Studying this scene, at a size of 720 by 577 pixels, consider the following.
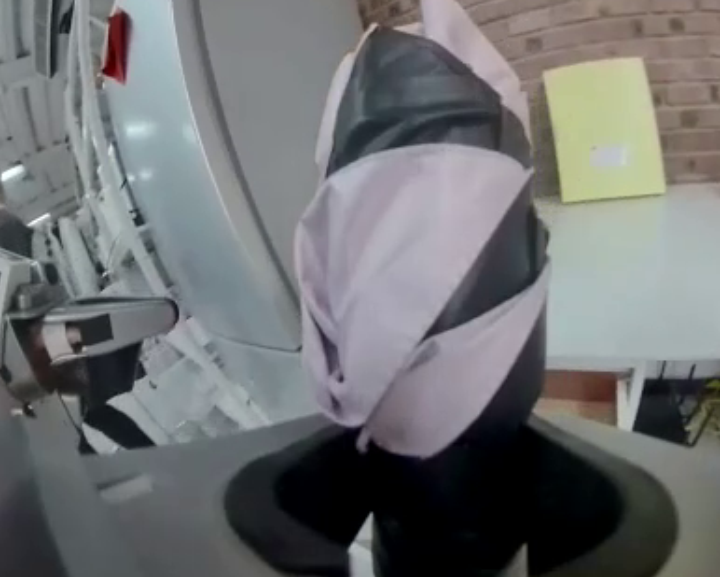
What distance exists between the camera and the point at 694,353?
12.8cm

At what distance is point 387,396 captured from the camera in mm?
64

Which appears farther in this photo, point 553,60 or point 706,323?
point 553,60

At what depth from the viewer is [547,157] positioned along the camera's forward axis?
576 millimetres

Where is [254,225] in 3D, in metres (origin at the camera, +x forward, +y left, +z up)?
(0.463, 0.173, 0.099)

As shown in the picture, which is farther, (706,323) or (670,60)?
(670,60)

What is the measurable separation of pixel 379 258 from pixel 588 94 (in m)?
0.714

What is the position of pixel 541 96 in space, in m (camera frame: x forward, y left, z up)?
(0.508, -0.421, 0.486)

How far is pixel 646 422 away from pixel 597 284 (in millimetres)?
790

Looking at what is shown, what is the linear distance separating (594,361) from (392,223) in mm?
253

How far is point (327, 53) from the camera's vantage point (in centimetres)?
56.0

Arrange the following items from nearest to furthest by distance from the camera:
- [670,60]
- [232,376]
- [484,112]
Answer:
[484,112]
[670,60]
[232,376]

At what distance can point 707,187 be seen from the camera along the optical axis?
0.304 meters

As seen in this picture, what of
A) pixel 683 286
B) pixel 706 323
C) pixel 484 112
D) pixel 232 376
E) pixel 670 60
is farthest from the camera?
pixel 232 376

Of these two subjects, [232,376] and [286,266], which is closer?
[286,266]

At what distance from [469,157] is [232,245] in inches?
18.30

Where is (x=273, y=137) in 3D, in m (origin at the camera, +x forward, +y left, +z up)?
(0.482, 0.167, 0.263)

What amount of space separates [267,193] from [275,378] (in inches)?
15.70

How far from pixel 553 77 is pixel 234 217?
713 mm

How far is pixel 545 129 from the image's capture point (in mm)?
543

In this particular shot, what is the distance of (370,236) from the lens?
0.064 m

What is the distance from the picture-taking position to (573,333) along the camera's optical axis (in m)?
0.221

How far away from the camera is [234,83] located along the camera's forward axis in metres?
0.411
